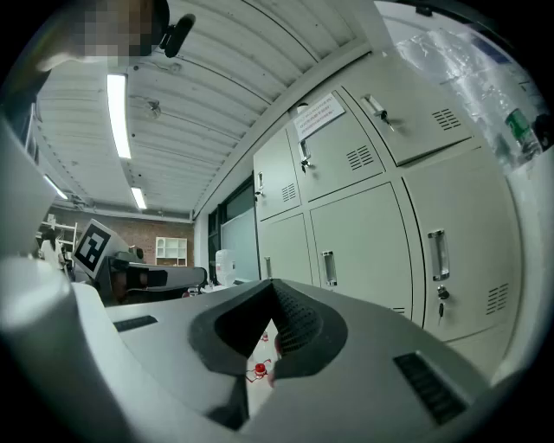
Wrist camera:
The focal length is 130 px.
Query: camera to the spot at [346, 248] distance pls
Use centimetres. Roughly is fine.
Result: Approx. 34 cm.
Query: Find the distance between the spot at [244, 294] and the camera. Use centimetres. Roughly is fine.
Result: Approx. 8 cm.
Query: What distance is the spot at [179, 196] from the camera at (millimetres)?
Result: Approx. 3106 mm.
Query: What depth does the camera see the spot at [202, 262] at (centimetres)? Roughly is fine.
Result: Approx. 347 cm.
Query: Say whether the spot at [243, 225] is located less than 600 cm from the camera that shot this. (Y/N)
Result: Y.
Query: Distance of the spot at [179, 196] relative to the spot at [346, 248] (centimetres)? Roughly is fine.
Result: Approx. 402 cm.
